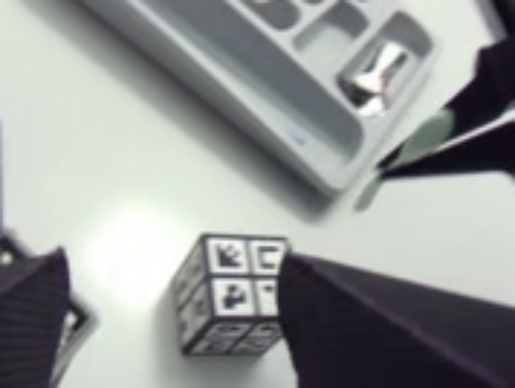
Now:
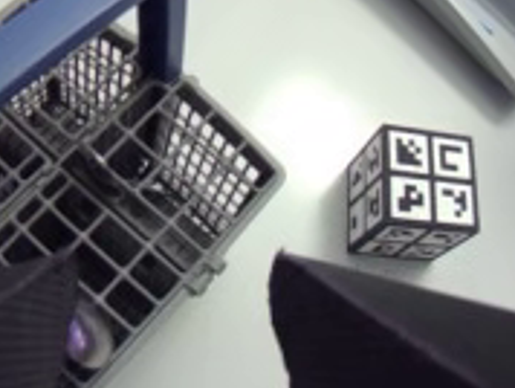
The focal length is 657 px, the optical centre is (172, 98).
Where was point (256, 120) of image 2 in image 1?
[80, 253]
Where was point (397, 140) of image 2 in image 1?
[216, 246]
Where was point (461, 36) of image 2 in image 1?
[273, 149]
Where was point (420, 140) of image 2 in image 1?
[238, 244]
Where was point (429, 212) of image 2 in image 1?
[253, 308]
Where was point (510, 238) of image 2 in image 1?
hidden
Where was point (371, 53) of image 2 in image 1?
[188, 172]
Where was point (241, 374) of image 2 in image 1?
out of view
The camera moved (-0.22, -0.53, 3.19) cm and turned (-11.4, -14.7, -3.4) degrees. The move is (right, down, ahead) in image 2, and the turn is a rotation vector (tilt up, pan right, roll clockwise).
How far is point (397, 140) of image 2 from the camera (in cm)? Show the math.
Same point in image 1: (216, 246)
Lens distortion: too large to triangulate
Estimated depth ~ 35.5 cm
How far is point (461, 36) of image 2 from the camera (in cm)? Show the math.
Same point in image 1: (273, 149)
Lens distortion: too large to triangulate
Estimated depth ~ 45.5 cm
